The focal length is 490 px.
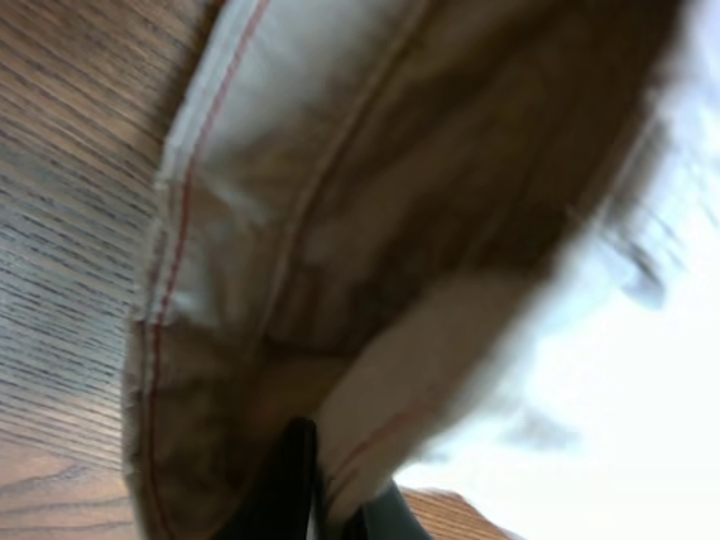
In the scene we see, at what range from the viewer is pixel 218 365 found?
13.6 centimetres

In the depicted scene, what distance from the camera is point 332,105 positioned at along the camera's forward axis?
123mm

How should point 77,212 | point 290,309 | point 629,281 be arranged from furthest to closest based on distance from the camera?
point 629,281 → point 290,309 → point 77,212

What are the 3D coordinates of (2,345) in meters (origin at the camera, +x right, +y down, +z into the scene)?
(-0.098, 0.021, 0.126)

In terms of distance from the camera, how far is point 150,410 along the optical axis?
13.2 cm

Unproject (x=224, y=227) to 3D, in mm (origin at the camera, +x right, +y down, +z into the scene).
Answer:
(-36, -11, 126)

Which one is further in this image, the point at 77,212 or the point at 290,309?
the point at 290,309

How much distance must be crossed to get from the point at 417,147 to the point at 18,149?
98 mm

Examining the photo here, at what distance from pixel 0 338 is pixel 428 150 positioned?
0.415 ft

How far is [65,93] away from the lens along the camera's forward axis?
105 millimetres

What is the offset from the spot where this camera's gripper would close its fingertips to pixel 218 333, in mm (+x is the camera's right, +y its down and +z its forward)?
(-33, -16, 40)

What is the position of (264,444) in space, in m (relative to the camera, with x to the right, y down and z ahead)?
(-0.028, 0.050, 0.139)

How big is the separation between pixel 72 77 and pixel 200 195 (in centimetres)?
3.8

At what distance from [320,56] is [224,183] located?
3.9 cm

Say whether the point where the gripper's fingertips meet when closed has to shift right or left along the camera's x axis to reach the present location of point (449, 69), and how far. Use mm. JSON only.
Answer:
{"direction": "right", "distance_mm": 30}

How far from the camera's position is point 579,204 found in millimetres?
142

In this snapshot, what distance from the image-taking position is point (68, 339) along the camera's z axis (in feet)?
0.430

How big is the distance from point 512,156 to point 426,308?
48 millimetres

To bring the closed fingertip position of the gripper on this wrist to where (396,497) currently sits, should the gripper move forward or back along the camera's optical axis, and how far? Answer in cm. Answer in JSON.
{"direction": "back", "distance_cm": 3.0}

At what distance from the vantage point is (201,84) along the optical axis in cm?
11.3

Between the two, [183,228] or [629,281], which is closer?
[183,228]

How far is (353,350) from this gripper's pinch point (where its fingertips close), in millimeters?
49

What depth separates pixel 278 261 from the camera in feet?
0.435

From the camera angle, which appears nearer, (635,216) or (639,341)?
(635,216)

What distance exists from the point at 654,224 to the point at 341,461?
0.414 feet

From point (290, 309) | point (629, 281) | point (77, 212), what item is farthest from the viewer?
point (629, 281)

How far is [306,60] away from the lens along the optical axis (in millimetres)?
117
